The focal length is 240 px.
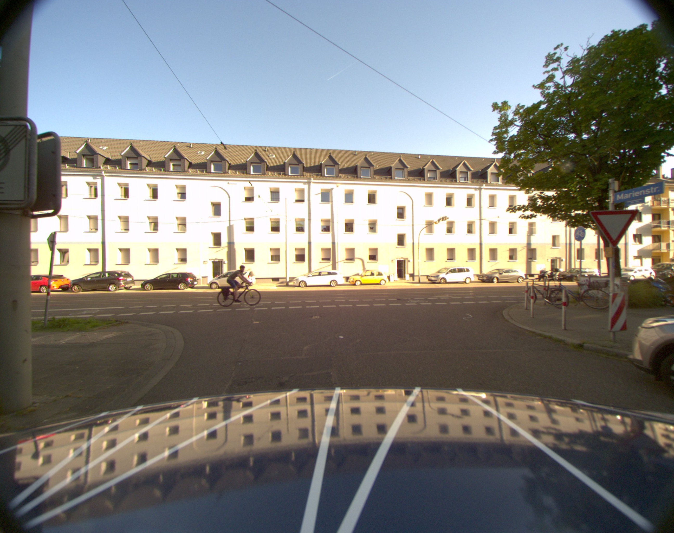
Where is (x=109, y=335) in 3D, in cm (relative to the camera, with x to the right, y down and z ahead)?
(-620, 179, 640)

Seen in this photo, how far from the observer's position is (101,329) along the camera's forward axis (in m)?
6.97

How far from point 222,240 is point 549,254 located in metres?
36.9

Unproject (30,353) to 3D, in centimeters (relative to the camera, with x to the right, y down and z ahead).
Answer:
(-628, 172, 483)

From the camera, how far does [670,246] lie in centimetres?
2964

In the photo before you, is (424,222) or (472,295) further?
(424,222)

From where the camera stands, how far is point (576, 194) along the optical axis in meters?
8.79

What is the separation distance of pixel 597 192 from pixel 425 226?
1752cm

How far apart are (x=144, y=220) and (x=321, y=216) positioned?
16.9 m

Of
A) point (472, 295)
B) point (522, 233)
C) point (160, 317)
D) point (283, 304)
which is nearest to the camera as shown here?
point (160, 317)

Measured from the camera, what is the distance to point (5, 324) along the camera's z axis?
257cm

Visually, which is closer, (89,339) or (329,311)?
(89,339)

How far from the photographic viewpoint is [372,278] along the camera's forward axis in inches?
859

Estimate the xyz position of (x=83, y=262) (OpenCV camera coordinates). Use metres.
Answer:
(-23.70, -0.64, 22.04)

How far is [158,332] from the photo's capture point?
22.3 feet

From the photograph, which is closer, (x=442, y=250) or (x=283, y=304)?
(x=283, y=304)

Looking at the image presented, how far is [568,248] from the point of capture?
92.9 ft

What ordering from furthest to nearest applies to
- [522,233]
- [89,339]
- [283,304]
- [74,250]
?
[522,233] > [74,250] > [283,304] > [89,339]

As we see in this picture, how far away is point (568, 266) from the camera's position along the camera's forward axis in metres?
28.4

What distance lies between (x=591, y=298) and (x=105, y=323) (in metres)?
16.2

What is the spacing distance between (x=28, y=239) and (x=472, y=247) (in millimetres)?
43827

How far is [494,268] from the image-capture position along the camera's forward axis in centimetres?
2712

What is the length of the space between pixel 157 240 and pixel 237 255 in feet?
24.7
